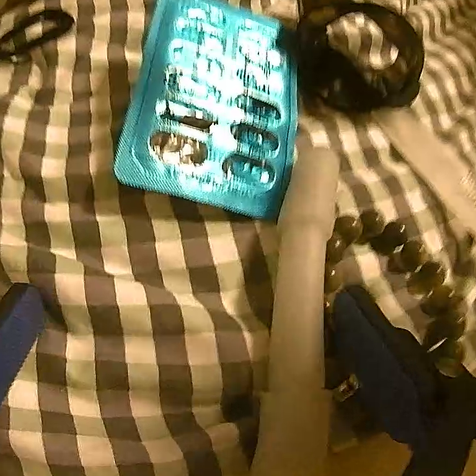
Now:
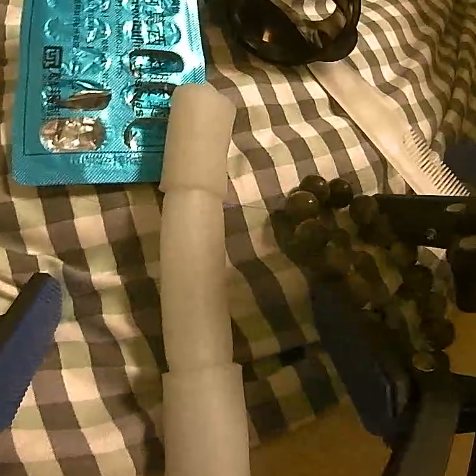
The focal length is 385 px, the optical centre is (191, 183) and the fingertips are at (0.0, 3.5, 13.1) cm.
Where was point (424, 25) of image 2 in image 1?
out of view
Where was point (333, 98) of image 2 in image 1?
[394, 146]
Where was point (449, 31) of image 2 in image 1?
out of view
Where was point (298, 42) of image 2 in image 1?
[364, 90]
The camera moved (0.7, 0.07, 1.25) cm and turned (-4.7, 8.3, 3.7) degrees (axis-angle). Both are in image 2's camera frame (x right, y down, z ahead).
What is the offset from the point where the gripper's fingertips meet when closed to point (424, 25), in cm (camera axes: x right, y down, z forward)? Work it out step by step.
In image 1: out of view, so can't triangulate
Estimated depth ≈ 20.8 cm
Right of the camera ≈ 15.6 cm
Down from the camera ≈ -10.6 cm
From the fingertips = (right, down, depth) − fingertips = (15.6, -10.6, 20.8) − (0.0, 3.5, 13.1) = (15.6, -14.1, 7.7) cm
If I closed now, would that point be between the fingertips? no
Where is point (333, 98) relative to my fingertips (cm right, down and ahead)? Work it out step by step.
In image 1: (394, 146)
Lens distortion: too large to triangulate
Estimated depth ≈ 16.8 cm
Right of the camera ≈ 6.6 cm
Down from the camera ≈ -3.9 cm
From the fingertips = (right, down, depth) − fingertips = (6.6, -3.9, 16.8) − (0.0, 3.5, 13.1) = (6.6, -7.4, 3.7) cm
If I closed now, would that point be between the fingertips? no
